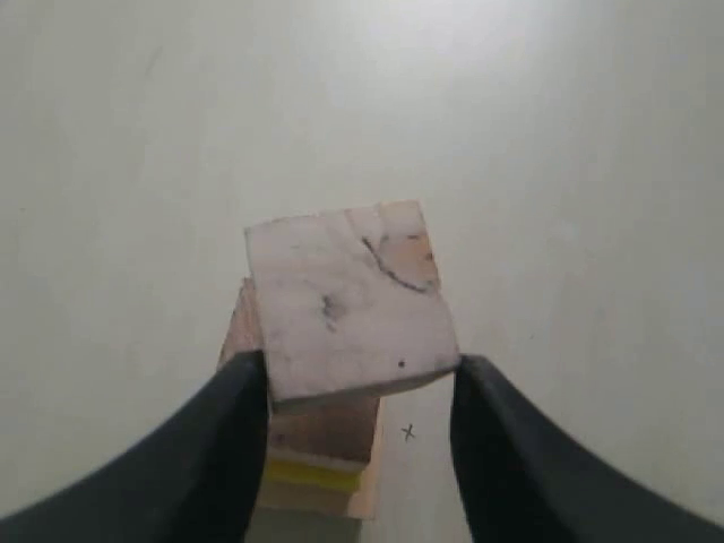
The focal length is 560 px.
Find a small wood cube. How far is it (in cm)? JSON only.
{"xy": [355, 319], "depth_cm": 11.3}
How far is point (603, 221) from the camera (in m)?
0.406
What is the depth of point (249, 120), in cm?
42.0
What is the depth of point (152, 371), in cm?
34.3
